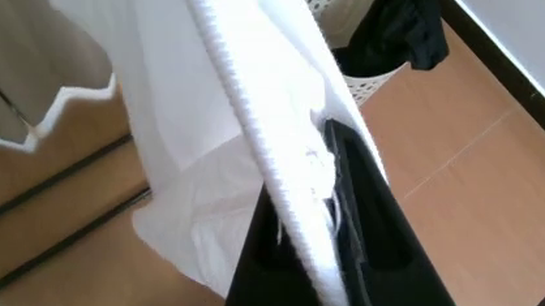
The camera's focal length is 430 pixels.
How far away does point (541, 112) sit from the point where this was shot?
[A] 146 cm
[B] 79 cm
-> A
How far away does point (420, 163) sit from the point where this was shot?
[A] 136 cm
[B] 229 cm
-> A
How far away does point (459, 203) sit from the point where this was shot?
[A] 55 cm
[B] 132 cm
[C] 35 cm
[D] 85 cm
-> B
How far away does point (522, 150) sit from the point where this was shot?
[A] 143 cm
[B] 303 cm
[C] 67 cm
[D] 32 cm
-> A
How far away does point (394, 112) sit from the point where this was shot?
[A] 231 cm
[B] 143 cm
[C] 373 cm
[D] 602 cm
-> B
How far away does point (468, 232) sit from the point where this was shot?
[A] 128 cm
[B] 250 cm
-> A
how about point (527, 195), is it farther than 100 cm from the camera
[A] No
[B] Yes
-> B
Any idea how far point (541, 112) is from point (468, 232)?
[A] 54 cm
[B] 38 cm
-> A
